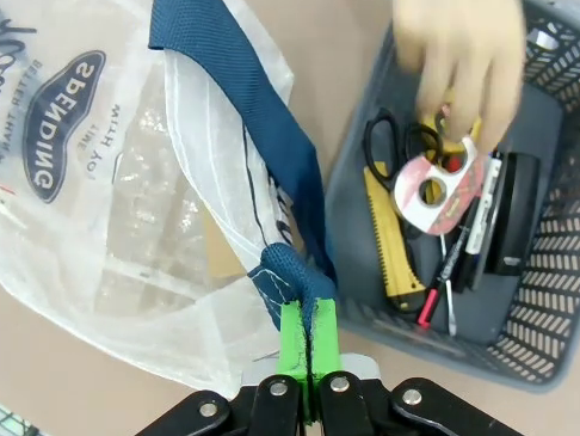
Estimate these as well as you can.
Q: What distance is pixel (425, 313) from the camera at, in cm?
A: ~39.6 centimeters
Q: what's the real distance pixel (430, 151) to pixel (66, 336)
I need it in cm.
A: ~41.8 centimeters
Q: distance camera pixel (369, 215)
I need it in cm.
A: ~41.0 centimeters
Q: What distance is there between pixel (369, 215) and pixel (513, 339), in cm?
A: ~18.9 centimeters
Q: What's the range from the camera to pixel (66, 336), in cm?
A: ~41.6 centimeters
